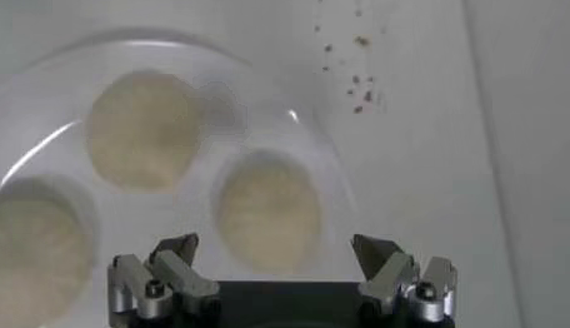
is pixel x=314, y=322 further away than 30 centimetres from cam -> no
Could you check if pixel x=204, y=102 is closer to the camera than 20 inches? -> yes
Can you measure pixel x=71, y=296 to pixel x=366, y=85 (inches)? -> 12.2 inches
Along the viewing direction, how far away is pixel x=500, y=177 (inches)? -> 18.3 inches
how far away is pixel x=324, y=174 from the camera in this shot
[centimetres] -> 35.6 centimetres
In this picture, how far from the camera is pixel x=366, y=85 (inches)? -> 16.2 inches
